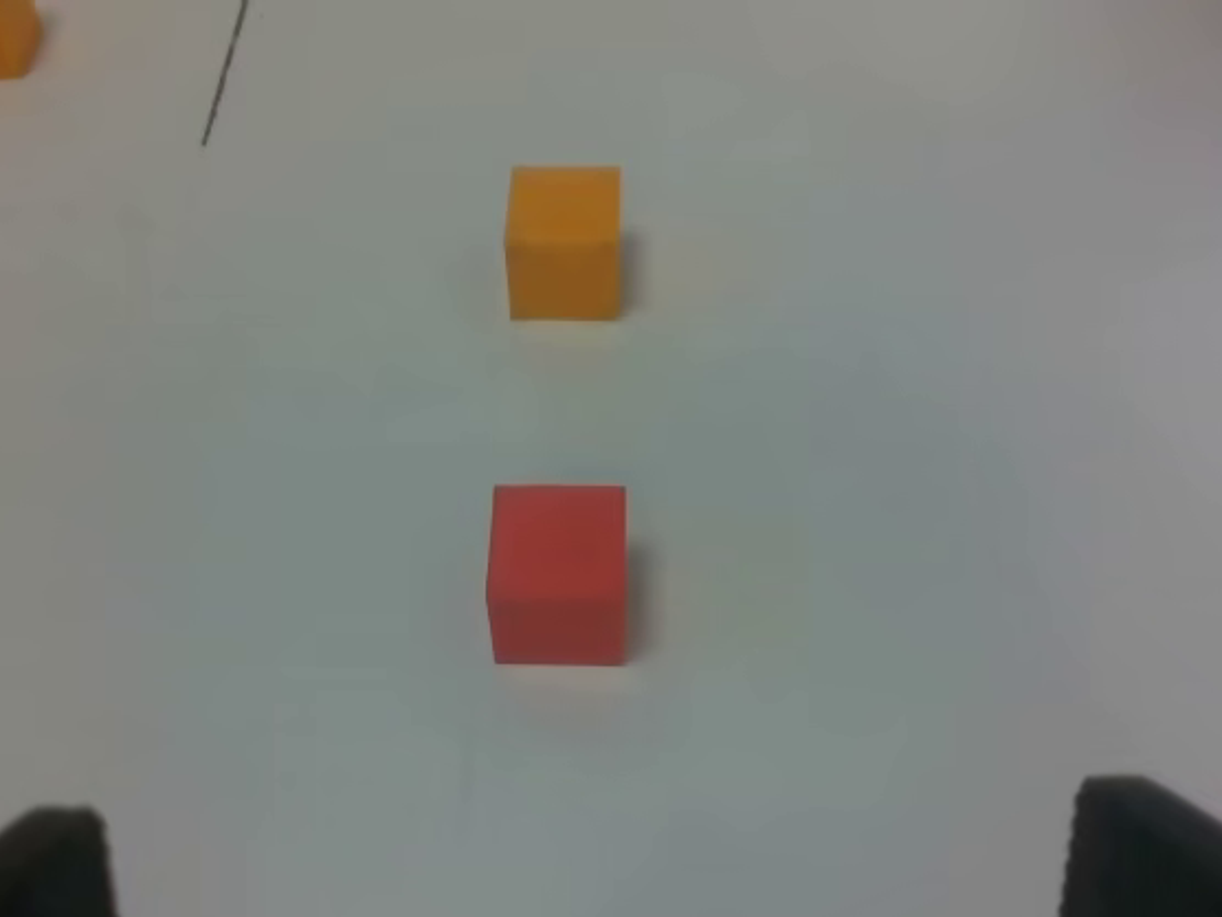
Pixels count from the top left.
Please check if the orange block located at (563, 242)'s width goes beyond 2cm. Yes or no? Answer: Yes
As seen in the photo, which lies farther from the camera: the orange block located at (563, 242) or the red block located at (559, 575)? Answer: The orange block
